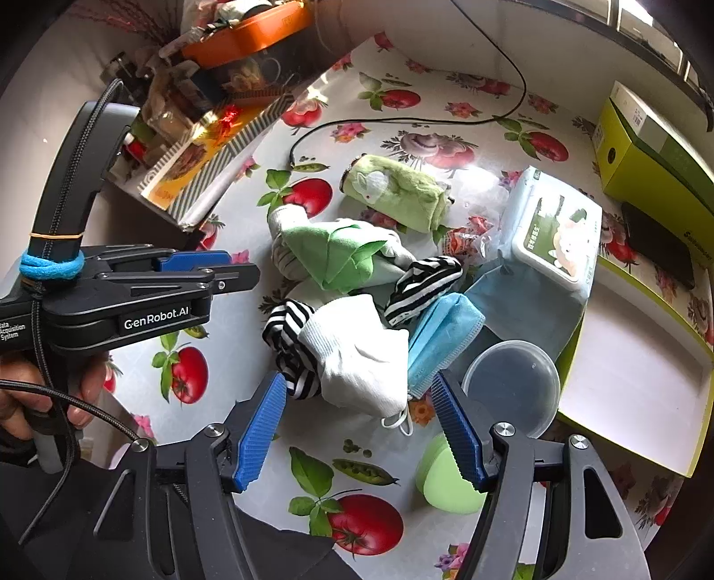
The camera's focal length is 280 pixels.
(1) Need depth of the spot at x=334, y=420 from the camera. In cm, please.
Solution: The camera is 22.2 cm from the spot at x=334, y=420.
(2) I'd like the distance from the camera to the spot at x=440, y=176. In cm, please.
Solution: Looks like 28.5 cm.
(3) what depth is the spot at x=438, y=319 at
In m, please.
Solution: 0.185 m.
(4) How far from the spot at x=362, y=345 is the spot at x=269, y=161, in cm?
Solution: Close to 32.4 cm.
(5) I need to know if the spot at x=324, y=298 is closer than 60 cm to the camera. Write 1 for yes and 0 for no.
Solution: 1
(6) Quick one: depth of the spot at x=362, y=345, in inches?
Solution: The camera is 7.0 in from the spot at x=362, y=345.
